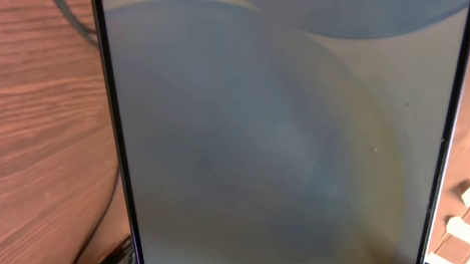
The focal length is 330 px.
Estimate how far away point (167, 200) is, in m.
0.079
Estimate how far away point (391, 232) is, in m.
0.081
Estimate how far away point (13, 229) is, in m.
0.353
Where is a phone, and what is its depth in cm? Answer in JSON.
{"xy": [286, 91], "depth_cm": 7.0}
